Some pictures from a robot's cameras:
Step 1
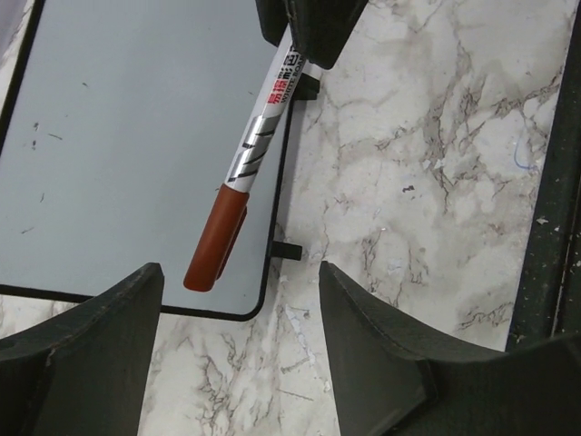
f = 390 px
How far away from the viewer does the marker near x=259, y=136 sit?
0.132 m

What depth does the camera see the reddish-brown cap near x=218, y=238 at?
0.140 m

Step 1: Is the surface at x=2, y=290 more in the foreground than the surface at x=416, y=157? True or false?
true

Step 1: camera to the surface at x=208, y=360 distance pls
0.350 m

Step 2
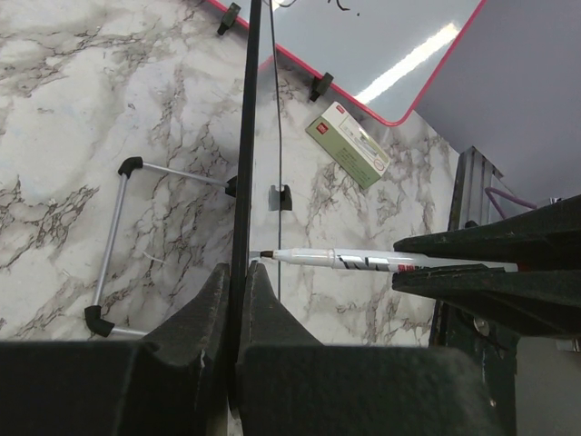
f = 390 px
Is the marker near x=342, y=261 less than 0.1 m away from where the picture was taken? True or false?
false

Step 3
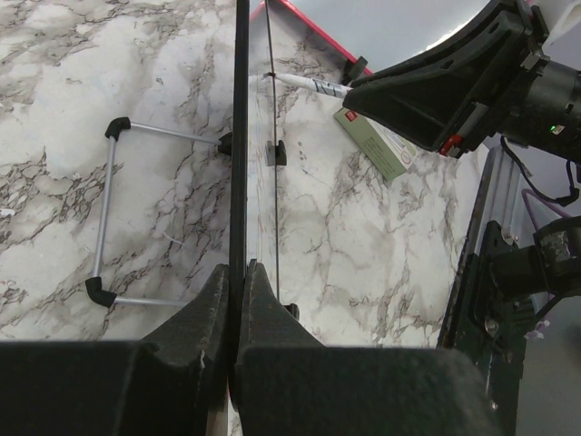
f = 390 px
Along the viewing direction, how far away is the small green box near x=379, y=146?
0.498 m

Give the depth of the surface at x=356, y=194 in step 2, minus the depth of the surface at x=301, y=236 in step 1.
0.164 m

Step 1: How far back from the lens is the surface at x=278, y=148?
0.350 m

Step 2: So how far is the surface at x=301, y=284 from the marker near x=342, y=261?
0.213 m

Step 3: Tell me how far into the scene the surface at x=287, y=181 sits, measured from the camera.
0.419 m

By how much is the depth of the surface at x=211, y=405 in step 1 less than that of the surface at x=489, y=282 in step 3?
0.219 m

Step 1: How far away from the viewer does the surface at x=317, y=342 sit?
0.329 m

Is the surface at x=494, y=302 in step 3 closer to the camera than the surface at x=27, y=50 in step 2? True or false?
false

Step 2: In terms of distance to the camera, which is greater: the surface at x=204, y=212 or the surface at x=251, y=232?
the surface at x=204, y=212

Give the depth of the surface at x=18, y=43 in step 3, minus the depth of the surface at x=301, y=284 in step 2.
-0.097 m

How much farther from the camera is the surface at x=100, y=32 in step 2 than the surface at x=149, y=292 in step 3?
0.104 m

